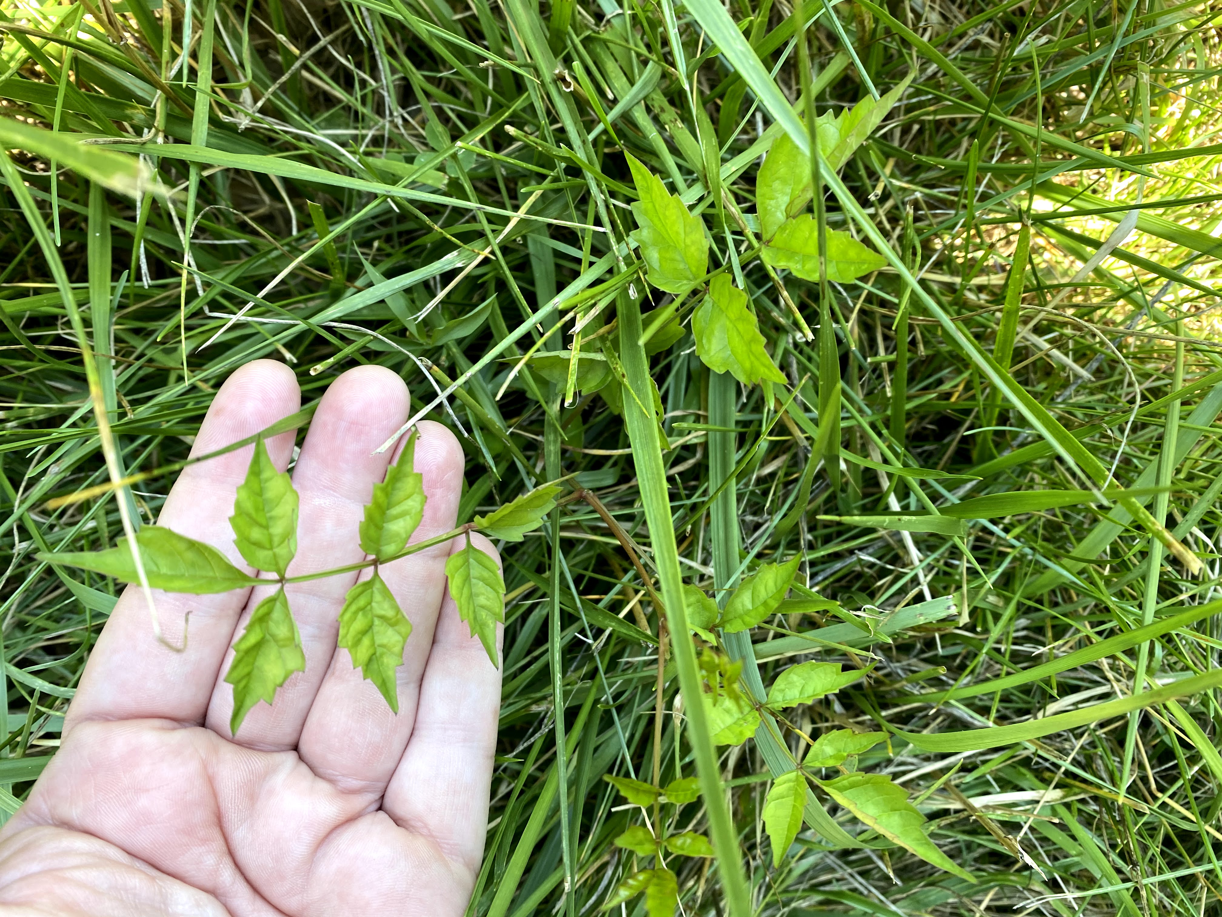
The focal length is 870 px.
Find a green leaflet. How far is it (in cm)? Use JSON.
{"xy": [163, 562], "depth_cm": 17.9}
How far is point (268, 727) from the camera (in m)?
0.249
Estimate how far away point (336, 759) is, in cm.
24.8
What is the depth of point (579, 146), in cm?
24.0
